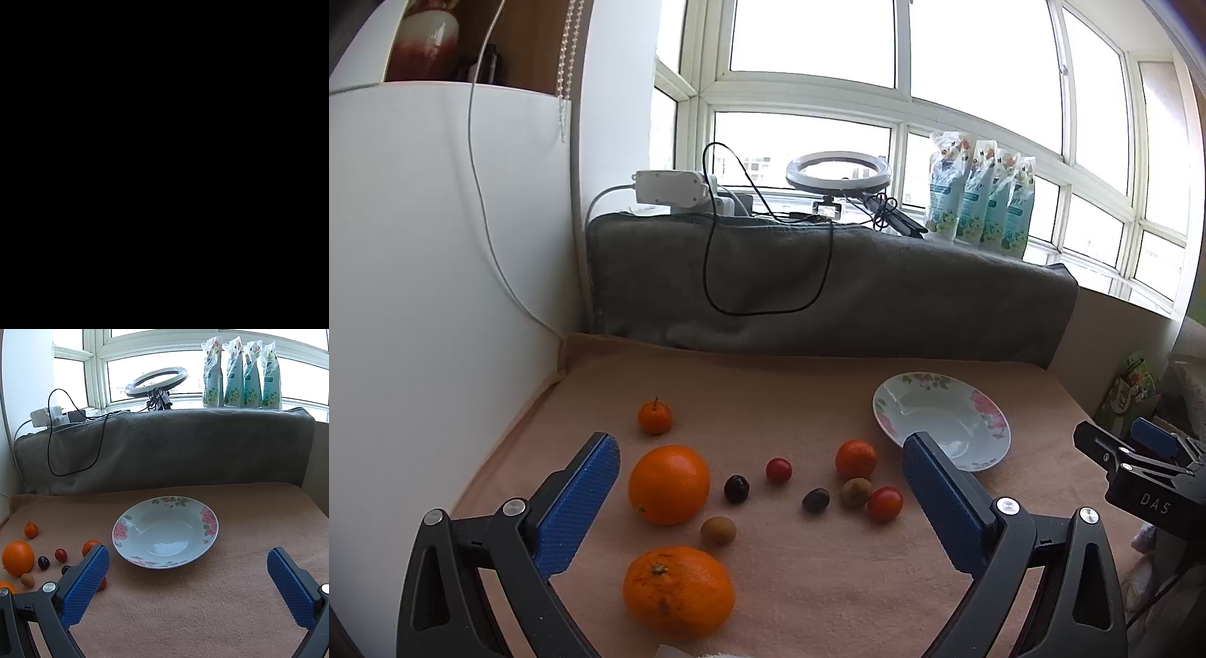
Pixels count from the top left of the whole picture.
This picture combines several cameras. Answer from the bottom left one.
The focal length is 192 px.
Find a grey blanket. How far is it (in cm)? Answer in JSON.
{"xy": [173, 446], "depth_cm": 39.3}
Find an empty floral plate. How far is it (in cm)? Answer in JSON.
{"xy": [123, 527], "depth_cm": 32.6}
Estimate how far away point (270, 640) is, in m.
0.157
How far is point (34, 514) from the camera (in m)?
0.402
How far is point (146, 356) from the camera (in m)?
0.928
